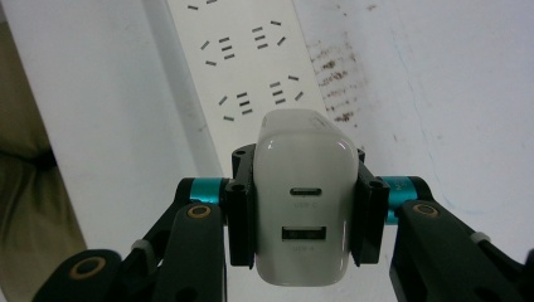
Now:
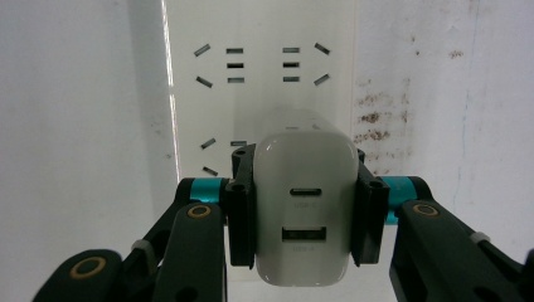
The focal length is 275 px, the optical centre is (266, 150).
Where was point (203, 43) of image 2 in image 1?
[204, 40]
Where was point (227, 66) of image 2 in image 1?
[222, 49]
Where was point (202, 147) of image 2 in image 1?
[219, 104]
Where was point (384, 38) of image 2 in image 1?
[319, 12]
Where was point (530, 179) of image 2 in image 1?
[466, 75]
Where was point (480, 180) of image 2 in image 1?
[428, 86]
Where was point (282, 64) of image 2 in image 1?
[255, 39]
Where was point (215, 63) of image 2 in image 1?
[214, 50]
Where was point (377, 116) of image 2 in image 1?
[333, 62]
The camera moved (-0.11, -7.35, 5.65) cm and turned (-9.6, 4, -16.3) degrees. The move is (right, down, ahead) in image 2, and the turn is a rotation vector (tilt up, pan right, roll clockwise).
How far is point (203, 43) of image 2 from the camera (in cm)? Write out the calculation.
In image 1: (204, 40)
Lens distortion: small
With the camera's turn undone = (204, 40) rotated by (9.6, -4, 16.3) degrees = (221, -37)
Shift in y = -37 − 43 = -80 px
Pixels from centre = -37 − 150 = -187 px
Depth = (focal length × move down − pixels from centre × move ahead) / shift = (275 × (-7.35) − (-187) × 5.65) / (-80) = (-2021.25 − (-1056.55)) / (-80) = -964.7 / (-80) = 12.1 cm
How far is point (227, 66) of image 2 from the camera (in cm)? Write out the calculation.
In image 1: (222, 49)
Lens distortion: small
With the camera's turn undone = (222, 49) rotated by (9.6, -4, 16.3) degrees = (238, -20)
Shift in y = -20 − 66 = -86 px
Pixels from centre = -20 − 150 = -170 px
Depth = (focal length × move down − pixels from centre × move ahead) / shift = (275 × (-7.35) − (-170) × 5.65) / (-86) = (-2021.25 − (-960.5)) / (-86) = -1060.75 / (-86) = 12.3 cm
